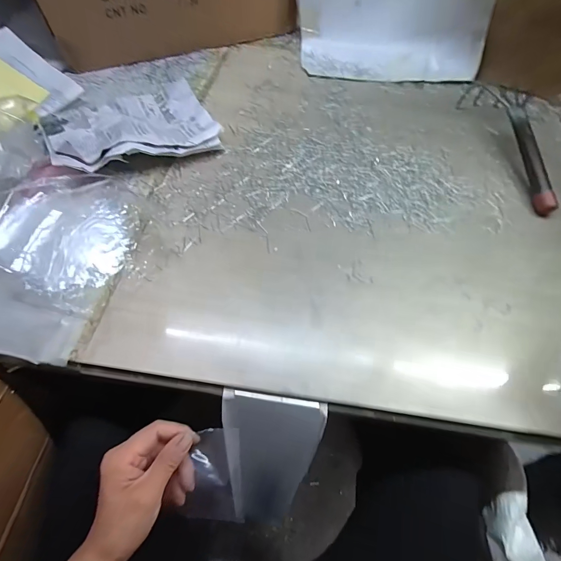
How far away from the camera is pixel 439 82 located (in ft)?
2.37

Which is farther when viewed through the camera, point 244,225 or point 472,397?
point 244,225

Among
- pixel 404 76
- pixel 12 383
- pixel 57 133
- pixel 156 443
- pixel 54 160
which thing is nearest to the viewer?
pixel 156 443

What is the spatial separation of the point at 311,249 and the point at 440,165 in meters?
0.31

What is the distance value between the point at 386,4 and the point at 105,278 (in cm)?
84.4

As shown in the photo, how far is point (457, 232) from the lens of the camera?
19.26 inches

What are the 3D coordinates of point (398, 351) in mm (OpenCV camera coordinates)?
(139, 84, 379)

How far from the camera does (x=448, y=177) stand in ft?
1.82

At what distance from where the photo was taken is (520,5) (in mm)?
643

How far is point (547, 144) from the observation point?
627mm

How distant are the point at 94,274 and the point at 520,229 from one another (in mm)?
627

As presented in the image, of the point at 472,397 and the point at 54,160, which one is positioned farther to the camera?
the point at 54,160

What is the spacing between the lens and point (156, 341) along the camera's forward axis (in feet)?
1.26

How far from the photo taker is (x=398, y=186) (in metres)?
0.54

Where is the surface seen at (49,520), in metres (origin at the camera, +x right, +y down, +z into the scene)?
(-0.347, 0.360, 0.482)

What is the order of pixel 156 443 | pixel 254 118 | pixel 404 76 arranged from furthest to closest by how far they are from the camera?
pixel 404 76 → pixel 254 118 → pixel 156 443

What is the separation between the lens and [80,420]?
517mm

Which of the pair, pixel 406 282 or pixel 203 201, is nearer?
pixel 406 282

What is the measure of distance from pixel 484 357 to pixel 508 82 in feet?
2.27

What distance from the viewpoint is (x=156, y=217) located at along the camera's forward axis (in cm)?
48.5

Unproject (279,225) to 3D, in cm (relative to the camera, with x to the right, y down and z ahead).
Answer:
(-0.2, -8.2, 48.2)

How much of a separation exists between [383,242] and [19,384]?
0.53 meters

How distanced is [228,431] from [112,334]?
0.588ft
